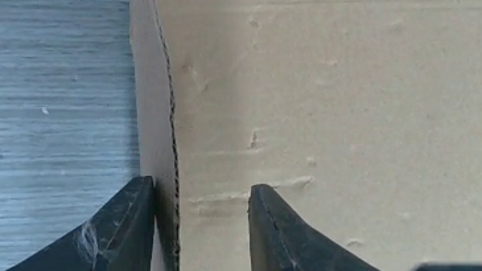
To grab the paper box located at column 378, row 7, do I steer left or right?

The paper box located at column 378, row 7? right.

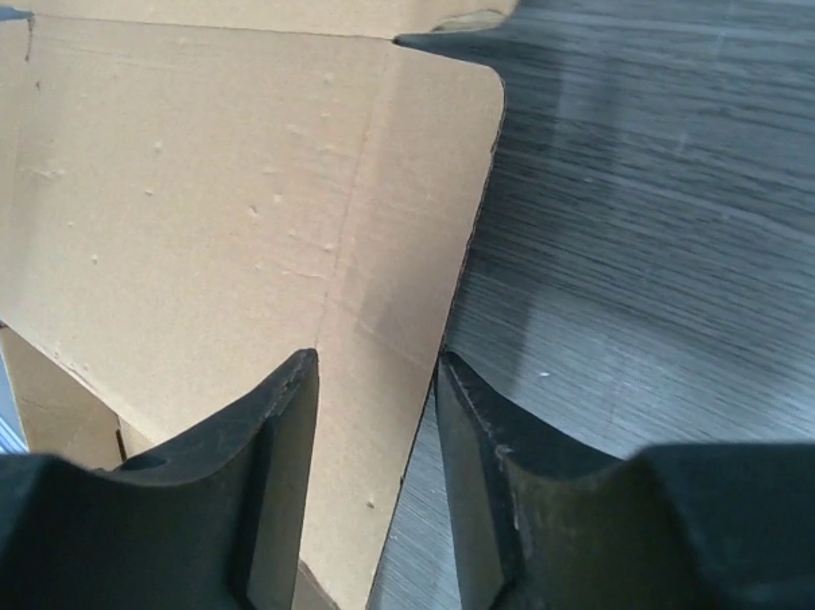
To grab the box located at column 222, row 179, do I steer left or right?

The box located at column 222, row 179? left.

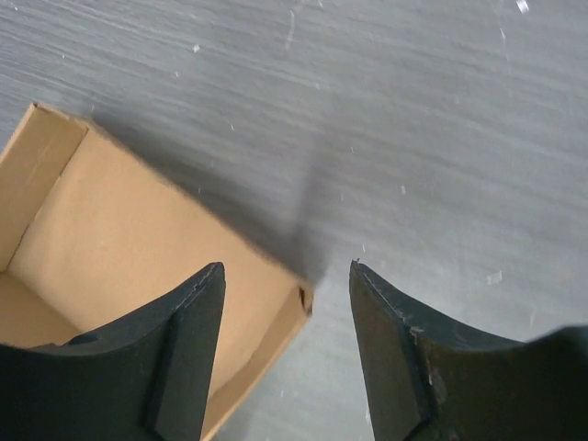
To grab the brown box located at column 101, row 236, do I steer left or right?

The brown box located at column 101, row 236? left.

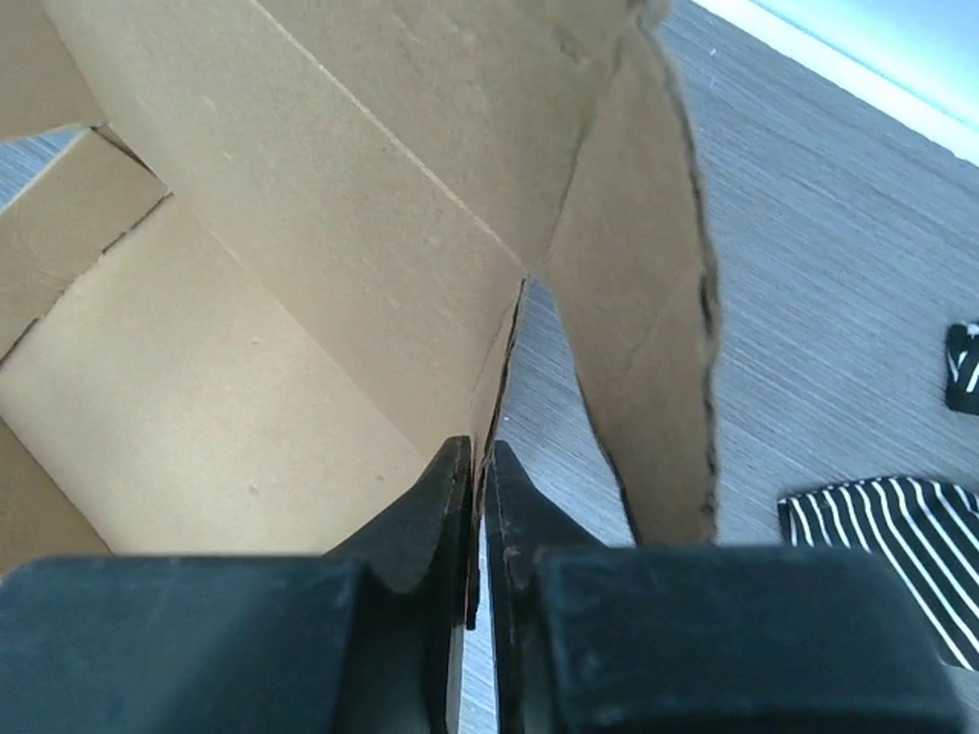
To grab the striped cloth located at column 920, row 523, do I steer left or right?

The striped cloth located at column 920, row 523? right.

